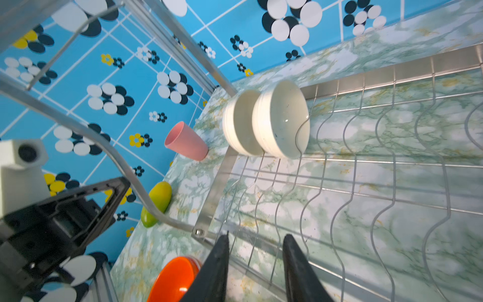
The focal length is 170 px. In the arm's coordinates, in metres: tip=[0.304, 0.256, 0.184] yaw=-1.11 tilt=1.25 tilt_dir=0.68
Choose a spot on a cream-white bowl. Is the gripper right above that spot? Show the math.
Cream-white bowl: pixel (284, 92)
Going straight down, the gripper lands at: (330, 279)
Gap right in the picture ≈ 0.022 m, after correcting for the viewing angle (in raw pixels, the point is left of the landing spot)
Gap up in the picture ≈ 0.206 m
Picture right, in the arm's axes = (cos(yaw), sin(yaw)) = (cos(-1.11), sin(-1.11)) = (0.445, -0.896)
Picture up, in the arm's axes = (-sin(yaw), cos(yaw)) = (0.896, 0.445)
Move = gap right * picture right + gap up * picture up = 0.022 * (0.445, -0.896) + 0.206 * (0.896, 0.445) = (0.194, 0.072) m
New position = tip + move = (0.304, 0.256) + (0.194, 0.072) = (0.498, 0.328) m
Distance to move = sqrt(0.194^2 + 0.072^2) = 0.207 m
Lined up (within 0.02 m)? 0.207 >= 0.02, so no
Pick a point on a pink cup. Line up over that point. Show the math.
Pink cup: pixel (183, 141)
Going straight down, the gripper lands at: (330, 279)
Gap right in the picture ≈ -0.280 m
Gap up in the picture ≈ 0.293 m
Picture right, in the arm's axes = (cos(yaw), sin(yaw)) = (cos(-1.11), sin(-1.11)) = (0.445, -0.896)
Picture up, in the arm's axes = (-sin(yaw), cos(yaw)) = (0.896, 0.445)
Move = gap right * picture right + gap up * picture up = -0.280 * (0.445, -0.896) + 0.293 * (0.896, 0.445) = (0.138, 0.381) m
New position = tip + move = (0.304, 0.256) + (0.138, 0.381) = (0.442, 0.637) m
Distance to move = sqrt(0.138^2 + 0.381^2) = 0.405 m
Lined up already (within 0.02 m)? 0.405 >= 0.02, so no
